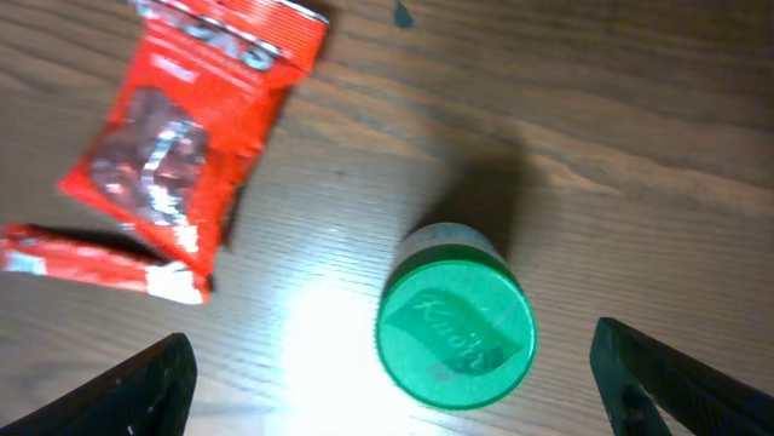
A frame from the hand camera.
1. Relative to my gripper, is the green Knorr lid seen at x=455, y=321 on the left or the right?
right
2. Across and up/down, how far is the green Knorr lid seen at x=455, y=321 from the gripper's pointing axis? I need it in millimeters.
right by 28 millimeters, then down by 32 millimeters
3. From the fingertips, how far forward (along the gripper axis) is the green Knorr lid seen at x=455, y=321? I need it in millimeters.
53 millimeters
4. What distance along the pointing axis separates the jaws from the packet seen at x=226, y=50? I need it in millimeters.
149 millimeters
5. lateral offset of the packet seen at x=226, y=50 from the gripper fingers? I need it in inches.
left by 3 inches
